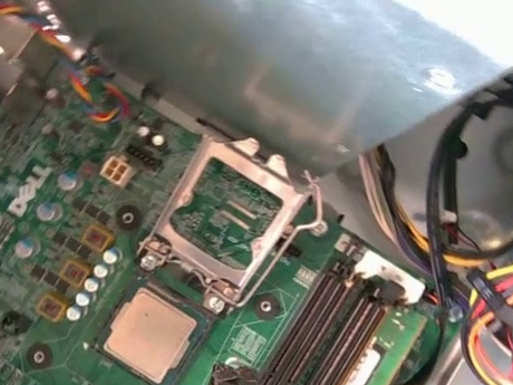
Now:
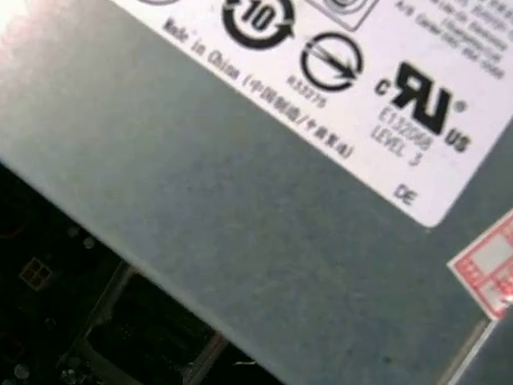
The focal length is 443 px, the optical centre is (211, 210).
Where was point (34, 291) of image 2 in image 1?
[111, 192]
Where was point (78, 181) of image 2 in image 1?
out of view
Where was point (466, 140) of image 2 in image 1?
out of view
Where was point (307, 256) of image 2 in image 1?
out of view
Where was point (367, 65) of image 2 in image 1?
out of view
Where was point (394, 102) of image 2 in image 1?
out of view
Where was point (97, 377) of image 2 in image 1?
[174, 259]
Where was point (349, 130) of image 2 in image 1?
out of view
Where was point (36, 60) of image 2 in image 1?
out of view
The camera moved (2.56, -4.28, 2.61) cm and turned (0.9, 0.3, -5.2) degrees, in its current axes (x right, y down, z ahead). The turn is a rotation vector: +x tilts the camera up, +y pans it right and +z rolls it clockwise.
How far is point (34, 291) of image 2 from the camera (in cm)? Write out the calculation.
Same point in image 1: (111, 192)
Lens distortion: small
Corrected for the turn = (111, 192) rotated by (-0.9, -0.3, 5.2) degrees = (110, 190)
Shift in y = 190 − 291 = -101 px
Pixels from centre = 190 − 210 = -20 px
Depth = (focal length × move down − pixels from centre × move ahead) / shift = (443 × (-4.28) − (-20) × 2.61) / (-101) = (-1896.04 − (-52.2)) / (-101) = -1843.84 / (-101) = 18.3 cm
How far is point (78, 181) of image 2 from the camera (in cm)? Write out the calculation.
Same point in image 1: out of view, so can't triangulate
Depth ≈ 4.1 cm
